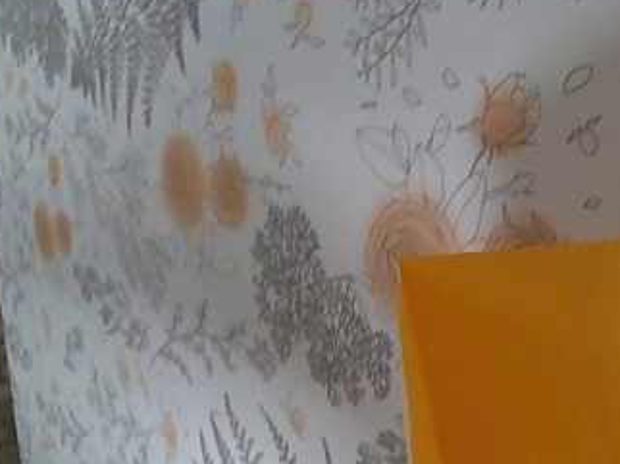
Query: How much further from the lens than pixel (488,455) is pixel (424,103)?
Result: 2.1 inches
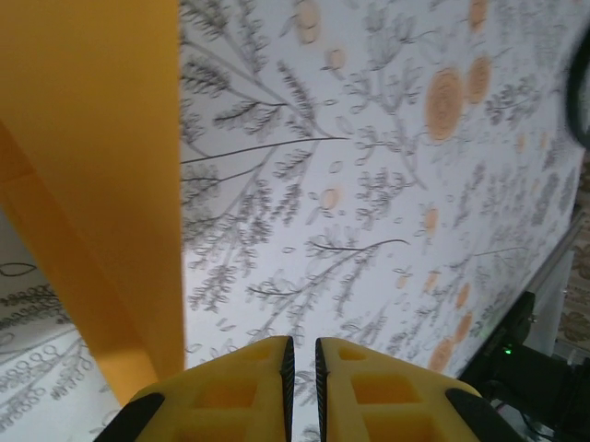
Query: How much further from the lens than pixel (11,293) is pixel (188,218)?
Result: 1.0 inches
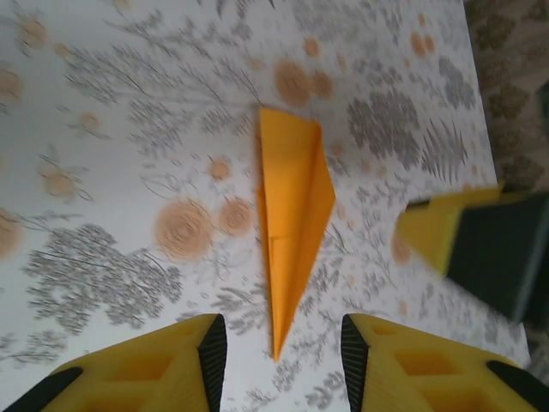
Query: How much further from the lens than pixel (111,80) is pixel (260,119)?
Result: 2.8 inches
